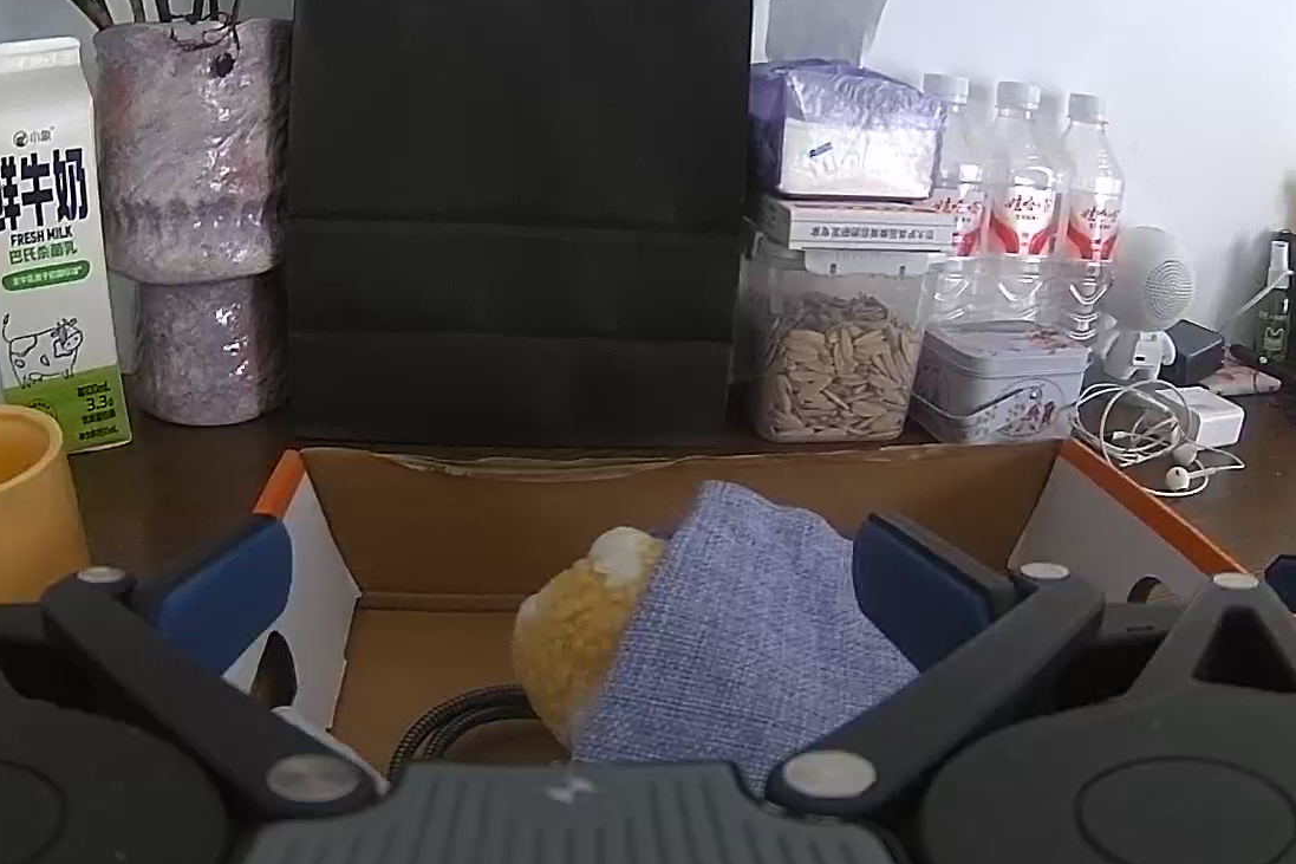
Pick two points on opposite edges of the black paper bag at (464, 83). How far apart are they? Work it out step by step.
Actual size ~ 24.6 cm
Edge pixels: (292, 77), (745, 95)
Apparent size = sqrt((745 - 292)**2 + (95 - 77)**2) = 453 px
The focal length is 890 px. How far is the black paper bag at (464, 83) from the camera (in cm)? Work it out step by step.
Depth = focal length * actual size / apparent size = 890 * 24.6 / 453 = 48.3 cm
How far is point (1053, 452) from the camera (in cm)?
34.3
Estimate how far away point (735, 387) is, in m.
0.55
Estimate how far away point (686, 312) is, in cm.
49.0
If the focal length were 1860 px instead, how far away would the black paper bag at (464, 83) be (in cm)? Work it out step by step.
Depth = focal length * actual size / apparent size = 1860 * 24.6 / 453 = 101.0 cm
